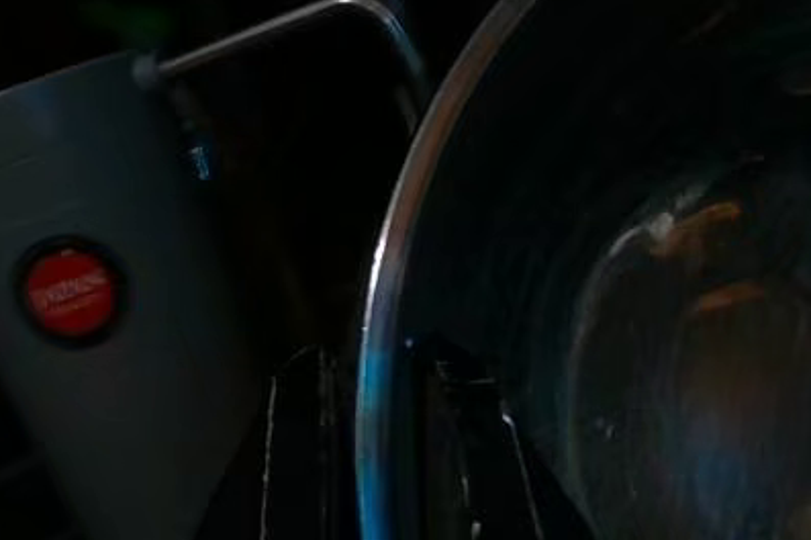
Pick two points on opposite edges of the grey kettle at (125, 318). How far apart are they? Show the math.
Physical span ~ 11.5 cm
Endpoints: (3, 384), (225, 266)
Span in the image = sqrt((225 - 3)**2 + (384 - 266)**2) = 251 px
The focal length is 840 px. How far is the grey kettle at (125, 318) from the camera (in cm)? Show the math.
Depth = focal length * physical span / span in the image = 840 * 11.5 / 251 = 38.5 cm
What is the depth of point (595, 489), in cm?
12.8
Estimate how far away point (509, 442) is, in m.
0.08
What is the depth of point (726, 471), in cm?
12.9
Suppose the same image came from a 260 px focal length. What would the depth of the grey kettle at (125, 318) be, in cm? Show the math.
Depth = focal length * physical span / span in the image = 260 * 11.5 / 251 = 11.9 cm
